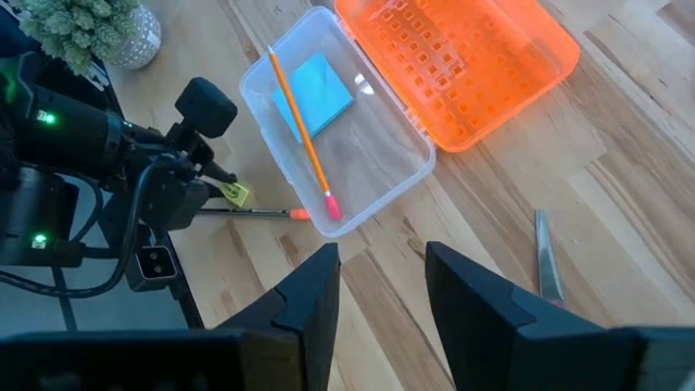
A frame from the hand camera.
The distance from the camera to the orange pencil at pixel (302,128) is 37.6 centimeters.
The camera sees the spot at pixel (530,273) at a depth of 29.7 centimeters.
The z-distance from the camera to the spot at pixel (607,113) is 29.3 centimeters.
